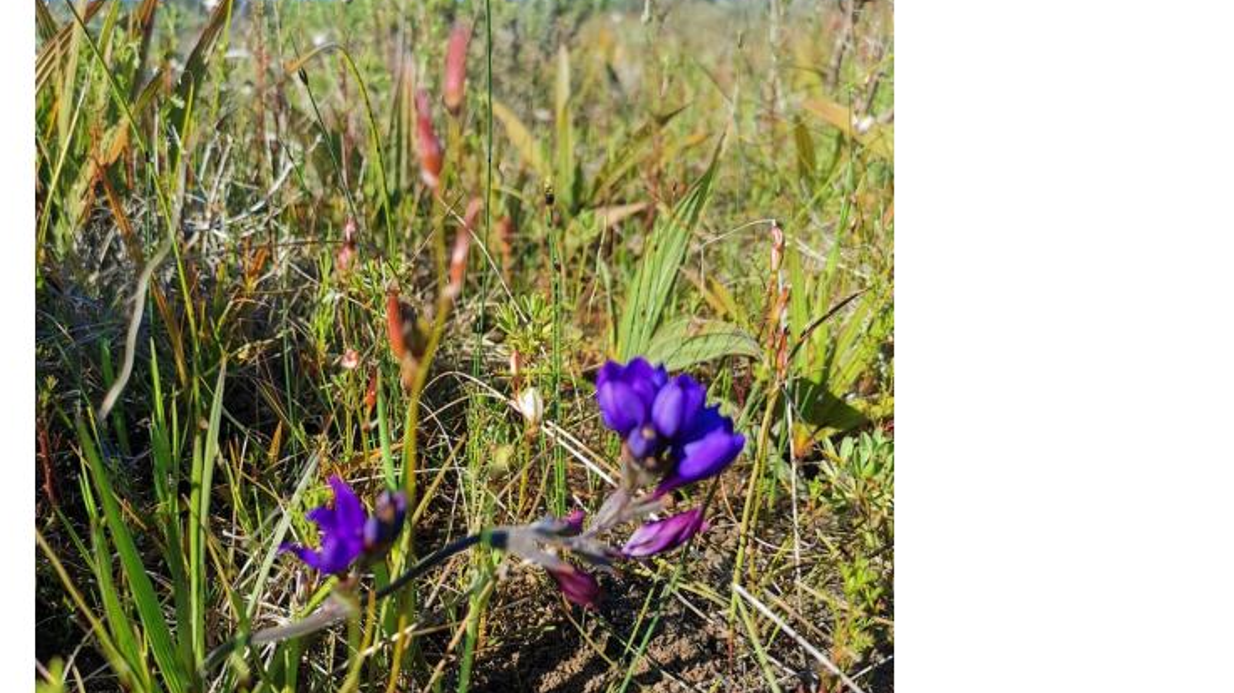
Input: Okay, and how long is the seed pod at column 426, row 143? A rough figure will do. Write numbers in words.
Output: Nineteen millimetres
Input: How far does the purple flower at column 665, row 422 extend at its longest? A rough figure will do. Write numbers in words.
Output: Twenty-eight millimetres
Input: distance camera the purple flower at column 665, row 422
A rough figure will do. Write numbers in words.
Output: Two hundred ninety-seven millimetres
